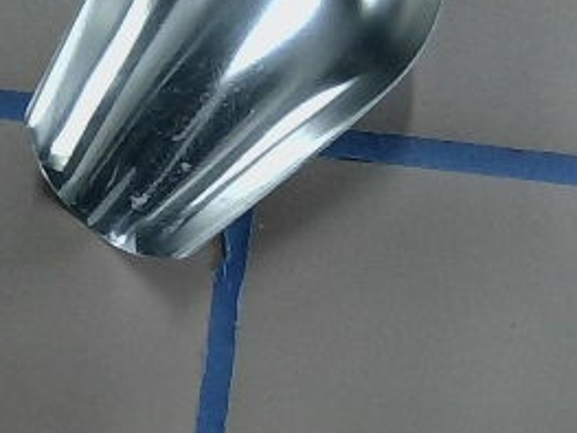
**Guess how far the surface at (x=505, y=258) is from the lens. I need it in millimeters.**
349mm.

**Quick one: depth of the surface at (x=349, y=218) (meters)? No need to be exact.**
0.35m.

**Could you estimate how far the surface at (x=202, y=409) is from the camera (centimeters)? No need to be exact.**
34cm.

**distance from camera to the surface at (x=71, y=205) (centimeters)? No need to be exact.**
33cm.

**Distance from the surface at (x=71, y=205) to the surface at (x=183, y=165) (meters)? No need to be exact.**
0.04m.

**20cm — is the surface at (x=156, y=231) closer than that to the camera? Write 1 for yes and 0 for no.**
0

